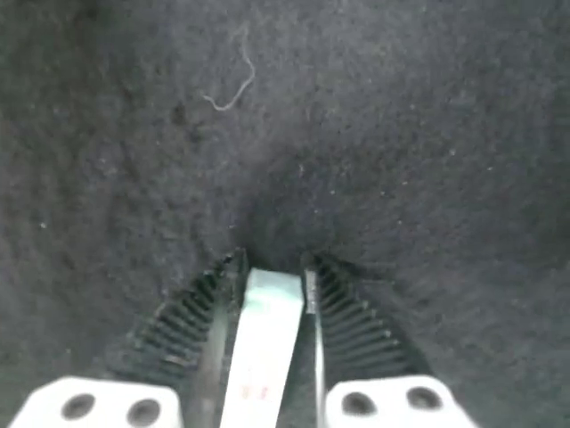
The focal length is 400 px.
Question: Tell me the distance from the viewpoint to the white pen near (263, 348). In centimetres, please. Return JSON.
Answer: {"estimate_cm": 12.5}

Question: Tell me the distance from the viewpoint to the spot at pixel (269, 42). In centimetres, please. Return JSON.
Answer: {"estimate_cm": 11.7}

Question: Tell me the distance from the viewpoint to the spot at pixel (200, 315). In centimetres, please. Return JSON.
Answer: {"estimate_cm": 10.2}

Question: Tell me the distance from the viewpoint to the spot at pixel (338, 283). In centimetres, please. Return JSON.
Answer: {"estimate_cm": 11.4}

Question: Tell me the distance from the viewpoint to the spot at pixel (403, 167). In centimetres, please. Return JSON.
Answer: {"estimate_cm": 12.4}

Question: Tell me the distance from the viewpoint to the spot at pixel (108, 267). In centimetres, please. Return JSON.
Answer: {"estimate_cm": 14.7}

